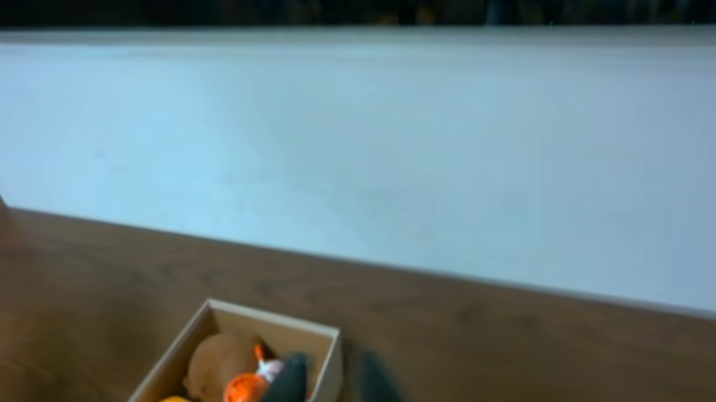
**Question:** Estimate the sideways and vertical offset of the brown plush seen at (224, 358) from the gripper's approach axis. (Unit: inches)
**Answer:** Left 5.1 in, down 10.9 in.

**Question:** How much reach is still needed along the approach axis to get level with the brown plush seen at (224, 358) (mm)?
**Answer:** 317 mm.

